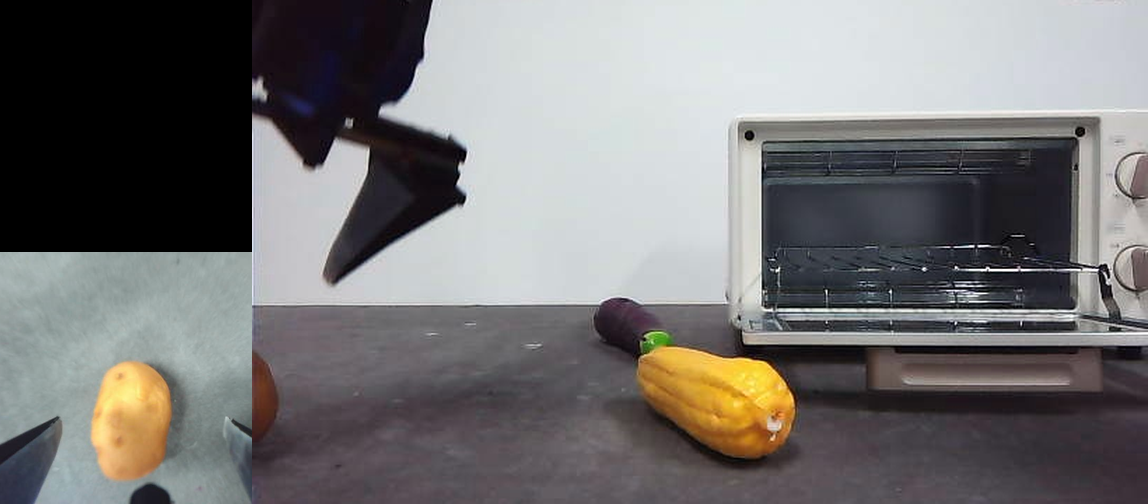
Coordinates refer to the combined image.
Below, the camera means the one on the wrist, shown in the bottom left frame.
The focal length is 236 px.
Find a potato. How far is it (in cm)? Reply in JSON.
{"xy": [132, 420], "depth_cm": 17.3}
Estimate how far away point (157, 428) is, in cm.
17.6
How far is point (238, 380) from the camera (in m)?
0.22
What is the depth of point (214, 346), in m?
0.23
